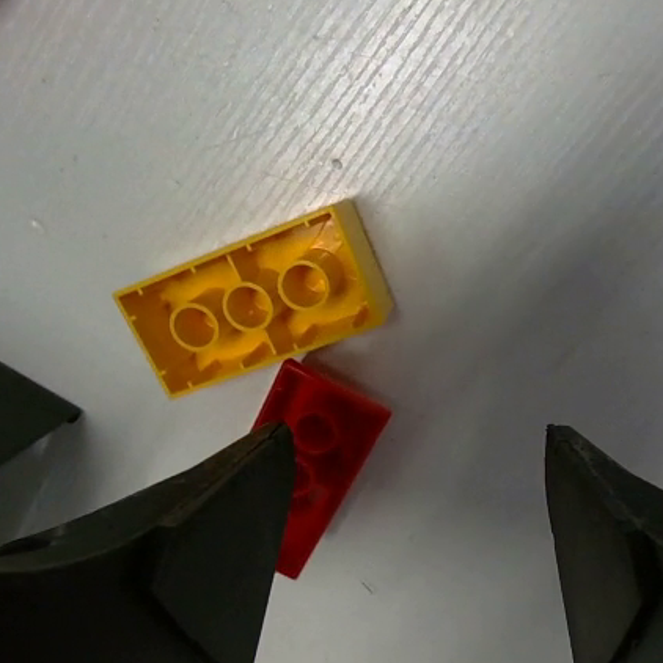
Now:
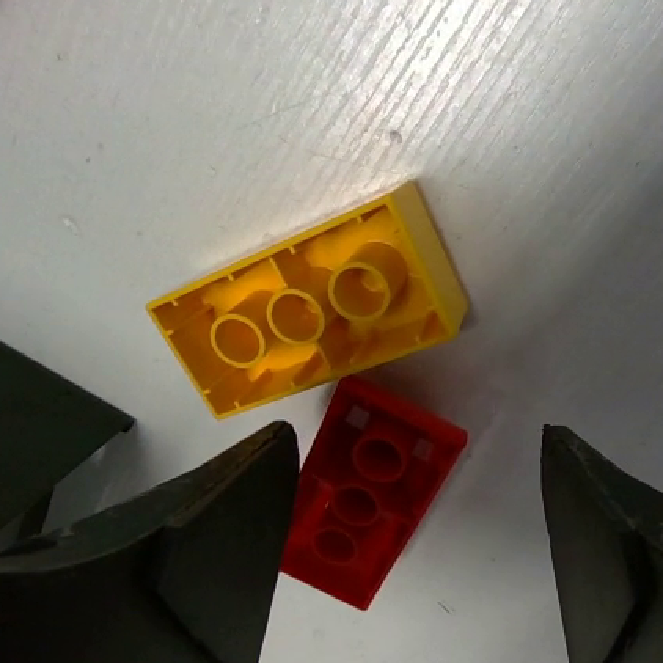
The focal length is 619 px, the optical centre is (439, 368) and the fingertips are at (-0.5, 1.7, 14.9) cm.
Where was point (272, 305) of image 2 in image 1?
[228, 296]
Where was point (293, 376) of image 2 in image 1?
[242, 359]
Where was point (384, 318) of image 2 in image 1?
[324, 309]
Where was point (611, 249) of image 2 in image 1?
[509, 262]
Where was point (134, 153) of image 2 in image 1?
[106, 165]
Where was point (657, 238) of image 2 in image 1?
[545, 255]
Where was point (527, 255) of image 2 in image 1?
[441, 265]
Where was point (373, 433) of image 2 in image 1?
[309, 409]
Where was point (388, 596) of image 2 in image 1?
[312, 570]
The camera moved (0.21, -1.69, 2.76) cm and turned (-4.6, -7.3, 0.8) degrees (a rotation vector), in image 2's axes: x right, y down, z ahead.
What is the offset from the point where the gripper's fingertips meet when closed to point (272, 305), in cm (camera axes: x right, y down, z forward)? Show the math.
Match in image 1: (228, 296)
Lens distortion: small
Corrected for the turn = (228, 296) rotated by (4.6, 7.3, -0.8) degrees = (310, 251)
Shift in y = 251 - 305 = -54 px
Pixels from centre = 251 - 368 = -117 px
Depth = (focal length * move down - pixels from centre * move ahead) / shift = (619 * (-1.69) - (-117) * 2.76) / (-54) = (-1046.11 - (-322.92)) / (-54) = -723.19 / (-54) = 13.4 cm
Right of the camera = (x - centre x) * depth / focal length = (272 - 439) * 13.4 / 619 = -3.6 cm
Down from the camera = (y - centre y) * depth / focal length = (305 - 368) * 13.4 / 619 = -1.4 cm
Offset = (right, down, depth) - fingertips = (-3.6, -1.4, 13.4) - (-0.5, 1.7, 14.9) = (-3.1, -3.1, -1.5) cm
Between the fingers? no
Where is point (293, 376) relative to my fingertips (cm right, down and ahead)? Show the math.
Match in image 1: (242, 359)
Lens distortion: small
Corrected for the turn = (242, 359) rotated by (4.6, 7.3, -0.8) degrees = (325, 312)
Shift in y = 312 - 376 = -64 px
Pixels from centre = 312 - 368 = -56 px
Depth = (focal length * move down - pixels from centre * move ahead) / shift = (619 * (-1.69) - (-56) * 2.76) / (-64) = (-1046.11 - (-154.56)) / (-64) = -891.55 / (-64) = 13.9 cm
Right of the camera = (x - centre x) * depth / focal length = (293 - 439) * 13.9 / 619 = -3.3 cm
Down from the camera = (y - centre y) * depth / focal length = (376 - 368) * 13.9 / 619 = 0.2 cm
Offset = (right, down, depth) - fingertips = (-3.3, 0.2, 13.9) - (-0.5, 1.7, 14.9) = (-2.8, -1.5, -1.0) cm
Between the fingers? maybe
